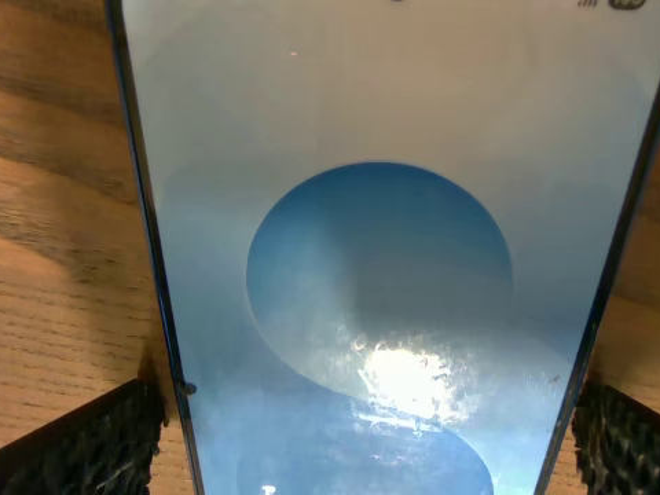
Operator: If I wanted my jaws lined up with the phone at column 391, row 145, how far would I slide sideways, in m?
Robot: Right: 0.004 m.
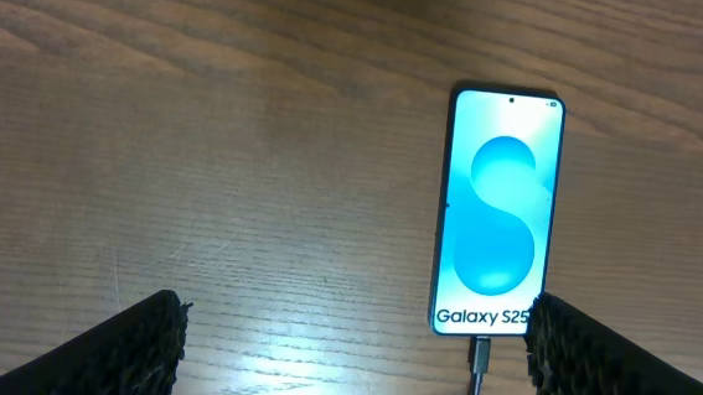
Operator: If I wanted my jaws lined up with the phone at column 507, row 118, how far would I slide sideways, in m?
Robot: Right: 0.093 m.
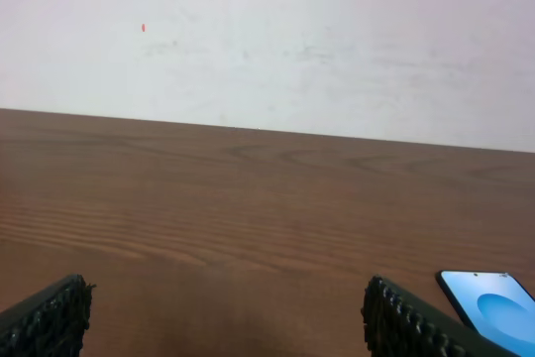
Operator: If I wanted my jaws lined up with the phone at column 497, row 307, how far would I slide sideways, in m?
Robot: Right: 0.242 m.
